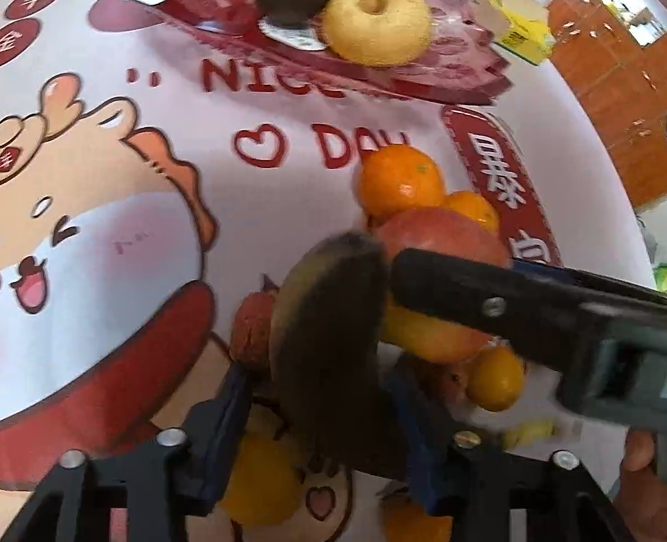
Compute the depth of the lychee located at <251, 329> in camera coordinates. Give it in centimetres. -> 11.6
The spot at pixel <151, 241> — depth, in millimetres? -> 131
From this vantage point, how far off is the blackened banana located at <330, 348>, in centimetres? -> 9.0
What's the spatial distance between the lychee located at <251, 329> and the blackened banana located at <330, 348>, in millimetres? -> 38
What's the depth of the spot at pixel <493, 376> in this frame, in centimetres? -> 15.3
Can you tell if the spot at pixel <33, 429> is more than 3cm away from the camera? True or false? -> True.
